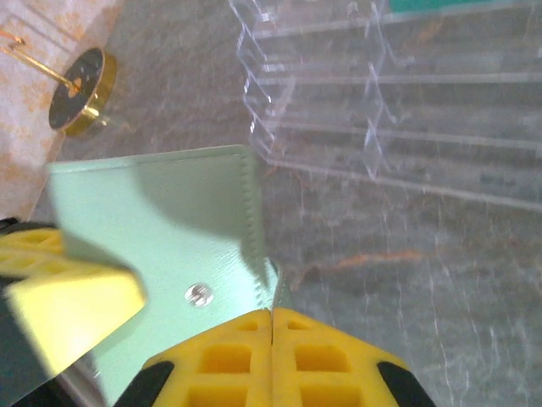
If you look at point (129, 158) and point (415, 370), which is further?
point (415, 370)

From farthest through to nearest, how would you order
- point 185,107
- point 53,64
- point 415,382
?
point 53,64, point 185,107, point 415,382

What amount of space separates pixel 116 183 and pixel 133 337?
6.2cm

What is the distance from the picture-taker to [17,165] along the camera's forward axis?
58.1cm

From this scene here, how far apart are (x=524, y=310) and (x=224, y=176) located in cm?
16.9

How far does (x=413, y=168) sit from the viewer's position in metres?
0.221

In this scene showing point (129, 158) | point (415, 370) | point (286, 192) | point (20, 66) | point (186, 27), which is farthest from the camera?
point (20, 66)

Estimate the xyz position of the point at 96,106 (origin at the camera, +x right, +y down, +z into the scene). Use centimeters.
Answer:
(-26.9, -14.2, 49.6)

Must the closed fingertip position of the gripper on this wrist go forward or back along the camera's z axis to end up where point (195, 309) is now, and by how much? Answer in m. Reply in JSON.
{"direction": "forward", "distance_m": 0.029}

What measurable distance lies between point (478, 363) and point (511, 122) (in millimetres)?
139

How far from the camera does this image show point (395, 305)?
0.662 feet

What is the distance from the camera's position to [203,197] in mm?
113

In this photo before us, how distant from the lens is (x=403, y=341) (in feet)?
0.635

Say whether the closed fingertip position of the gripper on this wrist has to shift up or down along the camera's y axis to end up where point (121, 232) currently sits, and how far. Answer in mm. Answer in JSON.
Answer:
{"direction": "up", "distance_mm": 24}

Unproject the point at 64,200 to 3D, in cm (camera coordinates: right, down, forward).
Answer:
(-7.6, 0.0, 11.9)

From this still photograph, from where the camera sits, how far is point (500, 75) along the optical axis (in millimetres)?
173

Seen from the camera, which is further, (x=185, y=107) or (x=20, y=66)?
(x=20, y=66)

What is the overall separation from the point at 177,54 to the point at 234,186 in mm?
387

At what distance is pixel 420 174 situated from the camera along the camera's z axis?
21.7cm

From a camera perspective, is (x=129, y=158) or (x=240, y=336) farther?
(x=129, y=158)

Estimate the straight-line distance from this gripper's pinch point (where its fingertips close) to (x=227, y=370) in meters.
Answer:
0.023

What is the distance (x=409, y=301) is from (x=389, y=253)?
0.031m

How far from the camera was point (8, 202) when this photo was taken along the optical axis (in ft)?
1.901

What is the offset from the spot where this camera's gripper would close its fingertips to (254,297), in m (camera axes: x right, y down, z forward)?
(-0.008, -0.001, 0.025)

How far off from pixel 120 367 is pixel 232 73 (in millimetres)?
303

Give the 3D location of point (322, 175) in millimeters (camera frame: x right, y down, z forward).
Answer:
(37, -19, 258)

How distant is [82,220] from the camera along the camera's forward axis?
0.393 feet
